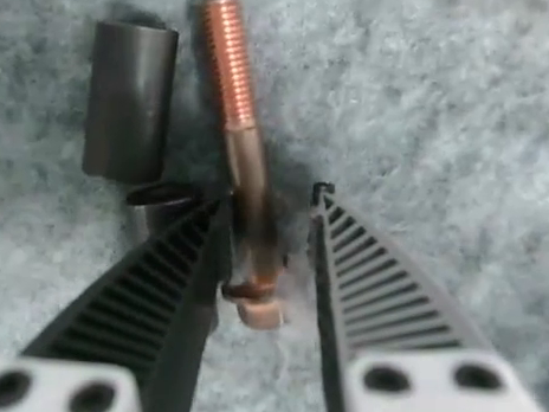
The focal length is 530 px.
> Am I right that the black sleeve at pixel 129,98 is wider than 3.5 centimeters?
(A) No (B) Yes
A
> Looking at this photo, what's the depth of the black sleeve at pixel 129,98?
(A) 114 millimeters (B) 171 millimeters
A
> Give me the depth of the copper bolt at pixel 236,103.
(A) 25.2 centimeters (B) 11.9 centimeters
B
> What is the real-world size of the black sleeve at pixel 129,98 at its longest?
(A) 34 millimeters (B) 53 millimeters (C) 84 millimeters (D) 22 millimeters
A
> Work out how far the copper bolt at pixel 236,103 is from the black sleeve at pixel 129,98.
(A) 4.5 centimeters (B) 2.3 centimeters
B
